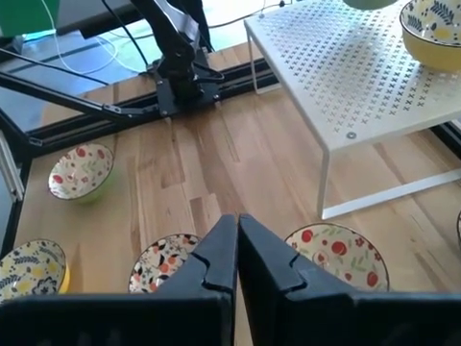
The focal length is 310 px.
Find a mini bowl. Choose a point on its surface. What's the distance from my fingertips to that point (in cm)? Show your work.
Where the fingertips would meet: at (239, 226), depth ≈ 10.9 cm
Mini bowl: at (83, 169), depth ≈ 57.9 cm
Forward = object depth - fingertip depth = 57.9 - 10.9 = 47.0 cm
Right of the fingertips ≈ -24.5 cm
Down from the fingertips ≈ -2.6 cm
Distance = √(forward² + right² + down²) = √(47.0² + (-24.5)² + (-2.6)²) = 53.1 cm
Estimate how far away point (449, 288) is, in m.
0.36
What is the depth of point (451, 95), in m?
0.34
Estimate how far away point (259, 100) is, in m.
0.63
